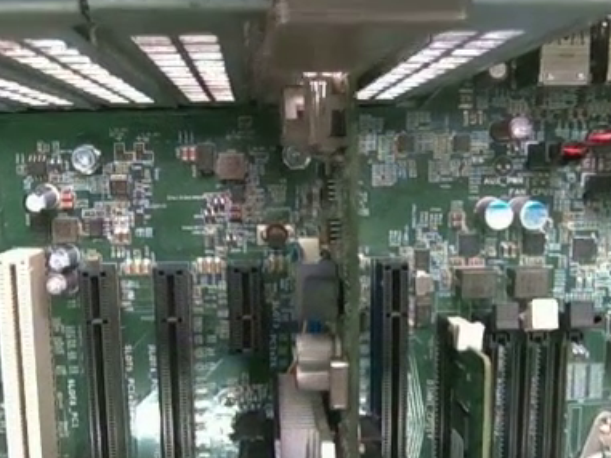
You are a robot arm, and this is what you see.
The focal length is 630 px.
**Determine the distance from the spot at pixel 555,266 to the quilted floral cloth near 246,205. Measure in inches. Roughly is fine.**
I can't find the quilted floral cloth in this picture.

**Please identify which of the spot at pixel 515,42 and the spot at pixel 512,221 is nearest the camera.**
The spot at pixel 515,42 sits closer.

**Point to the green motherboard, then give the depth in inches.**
182,191, 7 inches

